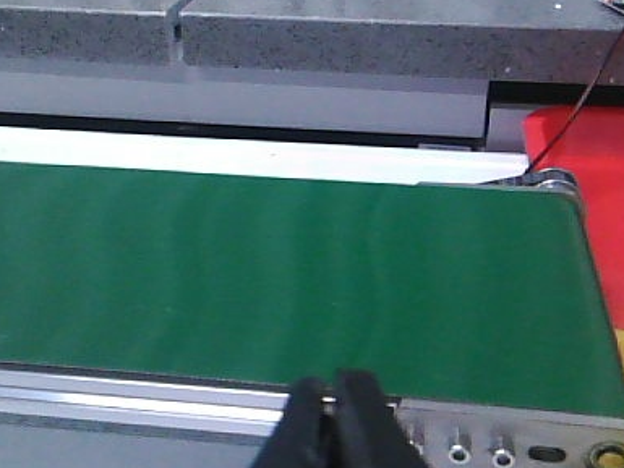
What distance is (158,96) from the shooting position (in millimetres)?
601

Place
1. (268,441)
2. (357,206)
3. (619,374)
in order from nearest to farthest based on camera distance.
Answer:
(268,441), (619,374), (357,206)

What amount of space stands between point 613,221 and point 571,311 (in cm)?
20.7

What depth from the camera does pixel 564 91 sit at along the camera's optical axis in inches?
21.49

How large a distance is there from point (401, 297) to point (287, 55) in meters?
0.292

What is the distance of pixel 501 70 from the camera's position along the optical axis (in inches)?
20.92

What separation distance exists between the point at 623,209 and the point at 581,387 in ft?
0.862

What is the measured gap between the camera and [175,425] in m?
0.276

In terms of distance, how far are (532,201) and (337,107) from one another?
0.245m

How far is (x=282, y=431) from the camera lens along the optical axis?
0.312 feet

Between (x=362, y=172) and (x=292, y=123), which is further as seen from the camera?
(x=292, y=123)

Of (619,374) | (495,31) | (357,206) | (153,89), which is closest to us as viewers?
(619,374)

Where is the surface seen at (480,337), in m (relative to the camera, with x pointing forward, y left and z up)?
(0.285, -0.060, -0.037)

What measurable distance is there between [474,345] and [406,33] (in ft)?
0.994

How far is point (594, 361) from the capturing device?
10.71 inches

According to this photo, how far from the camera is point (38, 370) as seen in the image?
276mm

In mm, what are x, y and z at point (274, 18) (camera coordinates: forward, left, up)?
(542, 25, 147)

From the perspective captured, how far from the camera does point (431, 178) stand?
53.8 centimetres

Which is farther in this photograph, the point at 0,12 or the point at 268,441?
the point at 0,12

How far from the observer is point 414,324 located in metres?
0.293

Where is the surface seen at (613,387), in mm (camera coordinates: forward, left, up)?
(261, -98, -50)

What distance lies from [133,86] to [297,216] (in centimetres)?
28.7
